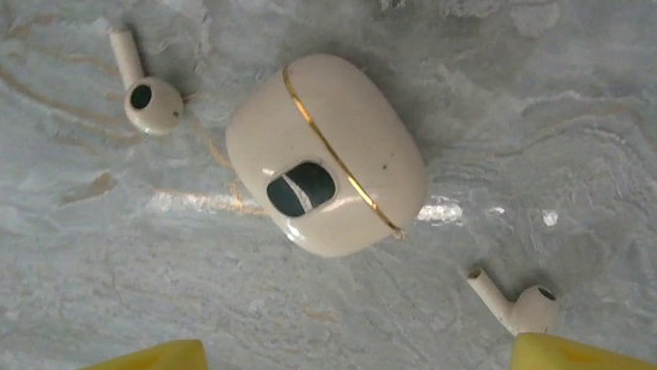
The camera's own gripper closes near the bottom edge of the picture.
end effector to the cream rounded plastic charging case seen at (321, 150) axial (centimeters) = 3.9
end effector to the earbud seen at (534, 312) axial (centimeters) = 4.4
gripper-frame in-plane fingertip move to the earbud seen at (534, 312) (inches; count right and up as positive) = 2.2, -1.1
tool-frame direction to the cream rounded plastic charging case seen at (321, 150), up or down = up
